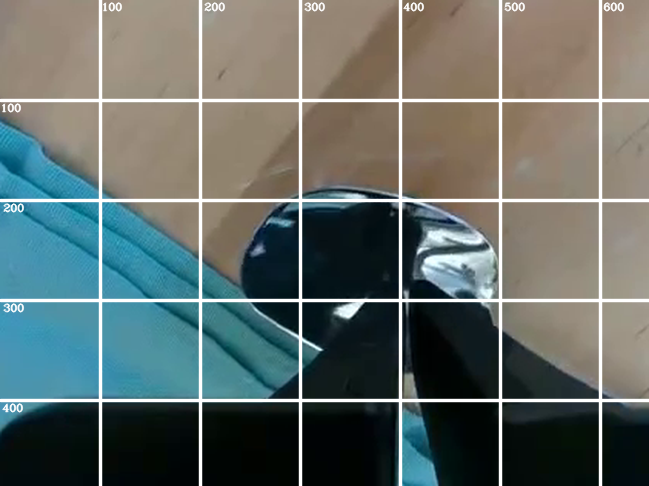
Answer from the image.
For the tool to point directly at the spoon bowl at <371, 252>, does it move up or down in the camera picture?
up
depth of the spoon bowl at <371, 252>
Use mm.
108 millimeters
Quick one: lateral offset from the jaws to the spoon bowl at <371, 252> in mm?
left 4 millimeters
